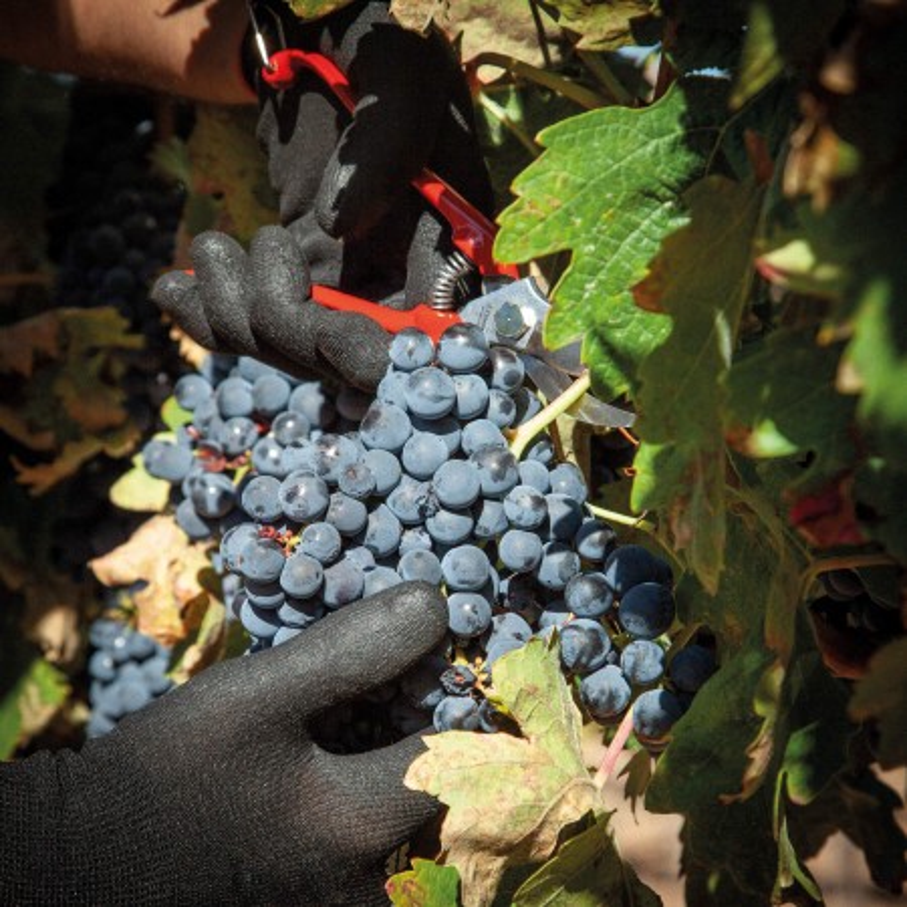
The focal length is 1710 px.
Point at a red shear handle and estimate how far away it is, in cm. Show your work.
Position in the image: (426, 182)
Edge pixels: (279, 51), (519, 275)
Span in the image = √((519 − 279)² + (275 − 51)²) = 328 px
Actual span ≈ 9.6 cm
Depth = focal length × actual span / span in the image = 1710 × 9.6 / 328 = 50.0 cm
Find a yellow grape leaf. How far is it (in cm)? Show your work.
Position in the image: (232, 168)
Edge pixels: (212, 105), (250, 238)
Span in the image = √((250 − 212)² + (238 − 105)²) = 138 px
Actual span ≈ 5.1 cm
Depth = focal length × actual span / span in the image = 1710 × 5.1 / 138 = 63.2 cm
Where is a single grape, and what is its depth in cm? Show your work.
Position in the image: (635, 569)
Edge pixels: (605, 569), (670, 569)
Span in the image = 670 − 605 = 65 px
Actual span ≈ 1.7 cm
Depth = focal length × actual span / span in the image = 1710 × 1.7 / 65 = 44.7 cm
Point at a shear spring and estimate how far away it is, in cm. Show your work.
Position in the image: (452, 281)
Edge pixels: (442, 307), (464, 254)
Span in the image = √((464 − 442)² + (307 − 254)²) = 57 px
Actual span ≈ 1.7 cm
Depth = focal length × actual span / span in the image = 1710 × 1.7 / 57 = 51.0 cm
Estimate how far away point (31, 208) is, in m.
0.678
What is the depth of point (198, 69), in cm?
62.2
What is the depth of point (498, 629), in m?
0.457
